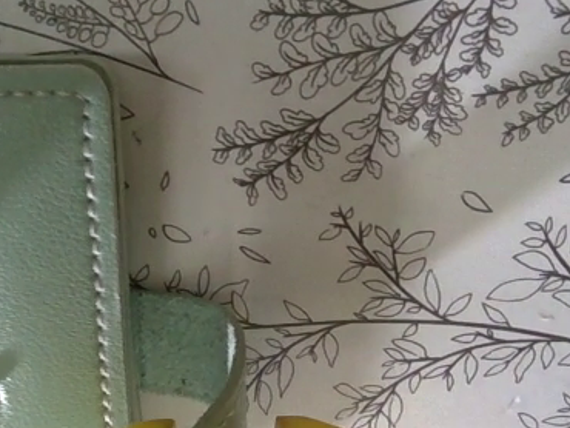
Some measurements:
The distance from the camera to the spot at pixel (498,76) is 9.5 centimeters.
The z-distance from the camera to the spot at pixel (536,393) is 11.5 centimeters.
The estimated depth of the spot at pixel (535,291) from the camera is 10.8 centimeters.
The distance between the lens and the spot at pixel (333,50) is 9.4 centimeters.
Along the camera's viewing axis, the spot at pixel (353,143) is 9.9 centimeters out.
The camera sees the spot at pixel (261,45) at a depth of 9.3 centimeters.
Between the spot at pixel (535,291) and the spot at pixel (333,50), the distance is 5.4 centimeters.
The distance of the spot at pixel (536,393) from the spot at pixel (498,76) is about 5.9 centimeters.
